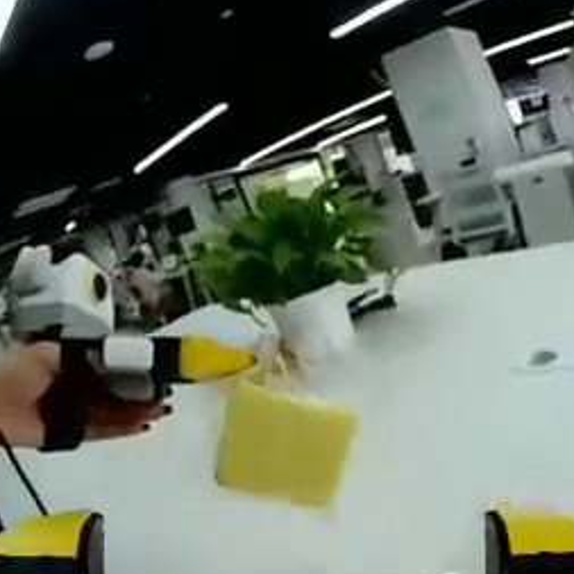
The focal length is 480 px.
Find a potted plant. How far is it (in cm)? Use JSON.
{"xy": [287, 257], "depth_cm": 77.9}
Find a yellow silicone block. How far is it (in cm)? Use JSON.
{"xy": [282, 445], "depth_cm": 30.0}
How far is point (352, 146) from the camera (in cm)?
559.3
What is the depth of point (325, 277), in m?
0.865
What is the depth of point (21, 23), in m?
2.351
